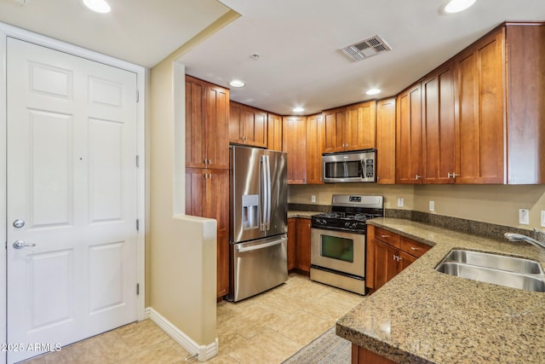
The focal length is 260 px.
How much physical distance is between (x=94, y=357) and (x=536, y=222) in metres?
3.39

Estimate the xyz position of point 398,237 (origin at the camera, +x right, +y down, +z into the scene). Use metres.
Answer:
(1.25, 0.55, 2.60)

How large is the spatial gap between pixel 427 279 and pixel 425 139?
5.93 feet

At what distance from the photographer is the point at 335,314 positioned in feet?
8.77

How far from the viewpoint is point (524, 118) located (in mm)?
1719

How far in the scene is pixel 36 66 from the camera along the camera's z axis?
2031 mm

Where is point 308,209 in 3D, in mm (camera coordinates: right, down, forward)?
(598, 450, 4336)

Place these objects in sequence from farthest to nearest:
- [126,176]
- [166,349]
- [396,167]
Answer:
[396,167] → [126,176] → [166,349]

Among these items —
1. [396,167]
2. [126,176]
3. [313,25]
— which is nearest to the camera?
[313,25]

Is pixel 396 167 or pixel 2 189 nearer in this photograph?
pixel 2 189

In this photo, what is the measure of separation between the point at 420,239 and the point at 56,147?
10.0 feet

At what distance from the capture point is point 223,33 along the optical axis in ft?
6.15

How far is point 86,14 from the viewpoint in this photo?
178 centimetres

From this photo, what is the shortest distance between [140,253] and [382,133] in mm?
3005

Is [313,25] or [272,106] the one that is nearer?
[313,25]

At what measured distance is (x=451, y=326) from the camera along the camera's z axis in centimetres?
79

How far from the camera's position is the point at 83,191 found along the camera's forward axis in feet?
7.34

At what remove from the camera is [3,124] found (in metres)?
1.90

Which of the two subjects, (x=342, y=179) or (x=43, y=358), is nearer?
(x=43, y=358)

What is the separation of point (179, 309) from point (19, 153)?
171 centimetres

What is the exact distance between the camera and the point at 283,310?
2.76 m

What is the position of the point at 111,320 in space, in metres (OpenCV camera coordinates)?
(-1.46, 1.25, 2.38)

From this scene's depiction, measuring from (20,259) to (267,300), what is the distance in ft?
7.38
